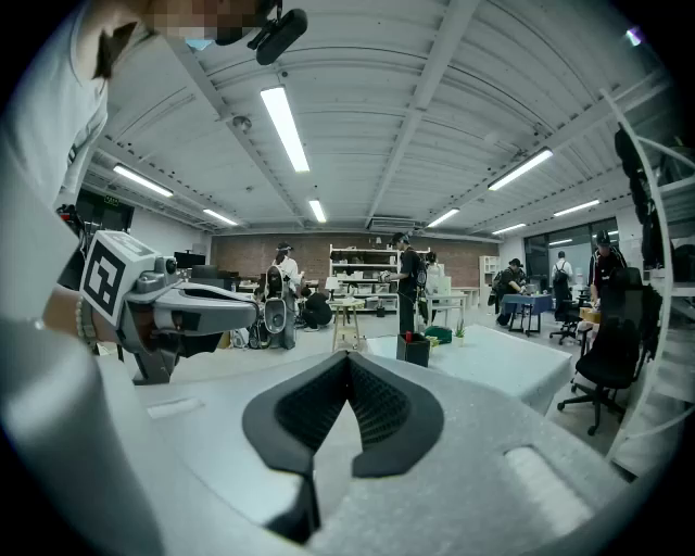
(1) Pick the farther one: the holder or the point at <408, 193>.
Solution: the point at <408, 193>
(2) Need the closer of the point at <231, 154> and the point at <462, 343> to the camera.
Solution: the point at <462, 343>
(3) How far off is the point at <279, 146> from whoever took this picture? Use m.
Solution: around 1.81m
